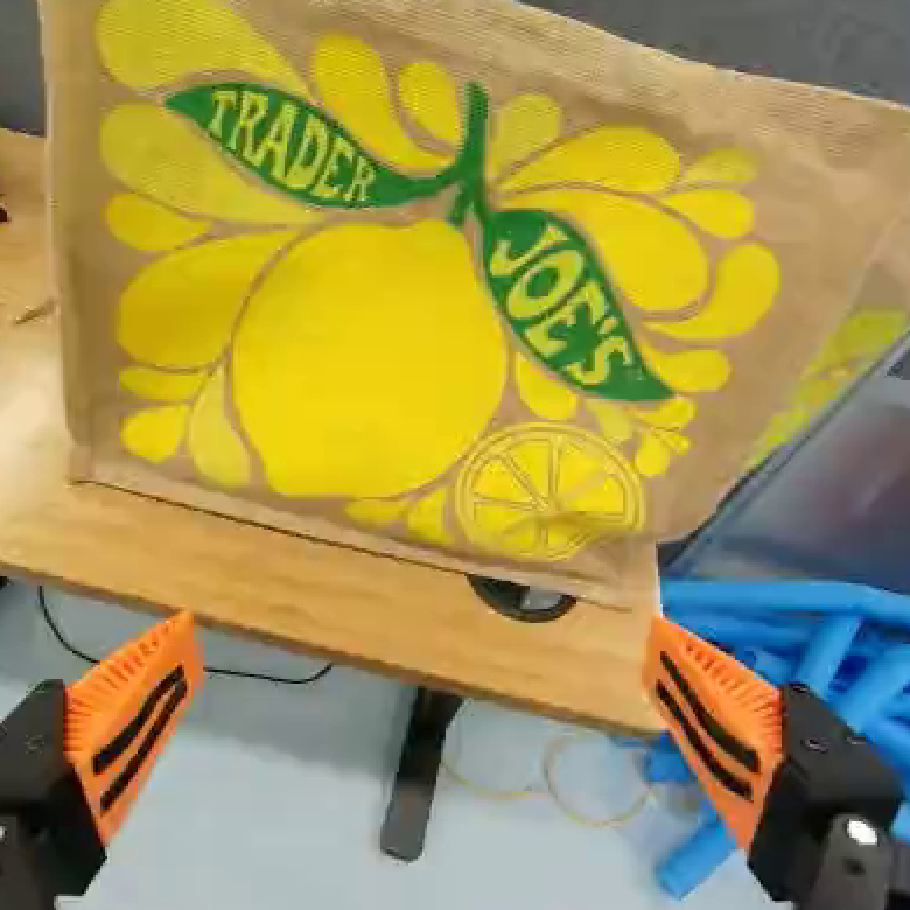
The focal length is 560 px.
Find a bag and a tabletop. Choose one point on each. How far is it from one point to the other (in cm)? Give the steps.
Bag: pixel (376, 330), depth ~ 34.6 cm
Tabletop: pixel (190, 558), depth ~ 39.4 cm
Gap in the image plane ~ 19.9 cm
Depth gap = 39.4 - 34.6 = 4.8 cm
Distance = sqrt(gap in the image plane**2 + depth gap**2) = sqrt(19.9**2 + 4.8**2) = 20.5 cm
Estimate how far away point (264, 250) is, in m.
0.33
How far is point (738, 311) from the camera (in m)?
0.29
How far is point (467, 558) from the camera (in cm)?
41.3
